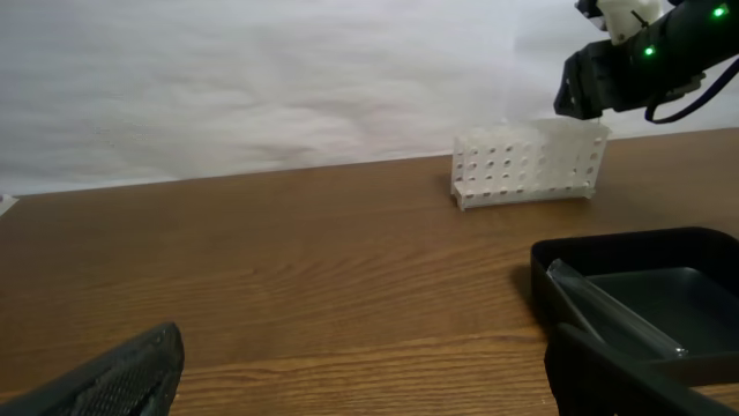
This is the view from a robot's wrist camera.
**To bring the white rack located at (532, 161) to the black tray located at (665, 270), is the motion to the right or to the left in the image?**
right

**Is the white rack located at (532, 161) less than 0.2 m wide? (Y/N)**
Y

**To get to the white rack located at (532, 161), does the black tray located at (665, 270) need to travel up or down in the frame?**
up

